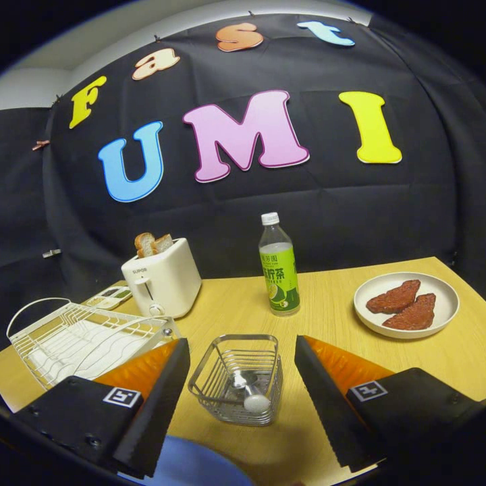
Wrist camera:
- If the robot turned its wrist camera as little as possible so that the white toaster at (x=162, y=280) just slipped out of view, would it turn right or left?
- Right
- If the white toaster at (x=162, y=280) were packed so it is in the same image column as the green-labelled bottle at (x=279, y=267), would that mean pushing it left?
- No
